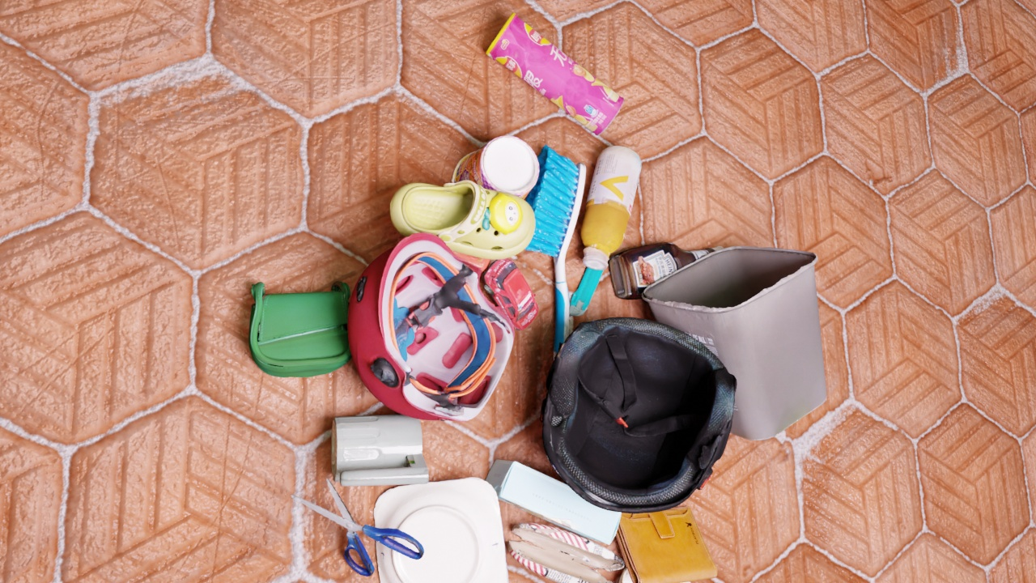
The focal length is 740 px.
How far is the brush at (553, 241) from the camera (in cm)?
107.3
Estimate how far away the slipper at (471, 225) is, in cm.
93.5
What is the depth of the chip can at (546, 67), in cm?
111.3
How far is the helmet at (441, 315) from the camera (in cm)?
91.7
